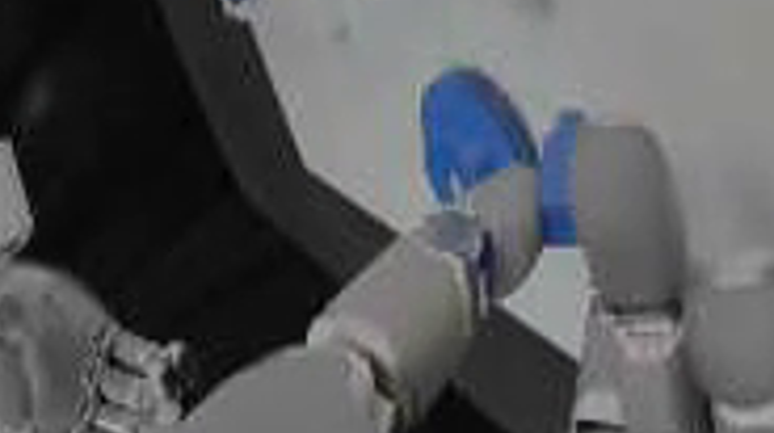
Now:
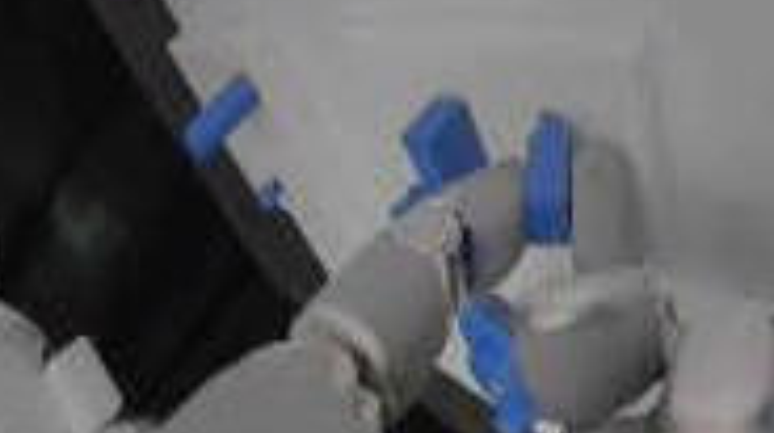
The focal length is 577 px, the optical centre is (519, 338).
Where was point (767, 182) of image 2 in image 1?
out of view
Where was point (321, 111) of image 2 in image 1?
out of view
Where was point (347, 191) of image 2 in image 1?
out of view
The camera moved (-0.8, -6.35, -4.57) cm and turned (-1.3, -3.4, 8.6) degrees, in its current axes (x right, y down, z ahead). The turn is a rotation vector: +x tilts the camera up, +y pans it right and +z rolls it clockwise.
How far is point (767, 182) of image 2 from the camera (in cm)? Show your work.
Same point in image 1: out of view, so can't triangulate
Depth ≈ 11.9 cm
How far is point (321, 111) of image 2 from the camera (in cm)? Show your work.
Same point in image 1: out of view, so can't triangulate
Depth ≈ 23.3 cm
